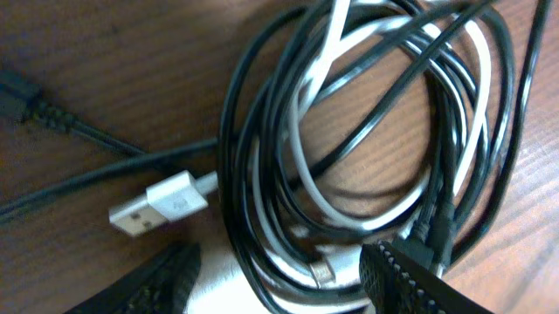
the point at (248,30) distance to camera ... 9.7 cm
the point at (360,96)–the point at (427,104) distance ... 3.5 cm
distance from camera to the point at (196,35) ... 9.2 cm
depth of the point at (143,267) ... 7.3 cm
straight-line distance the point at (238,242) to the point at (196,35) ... 6.8 cm
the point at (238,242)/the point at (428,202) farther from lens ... the point at (428,202)
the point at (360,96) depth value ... 11.3 cm
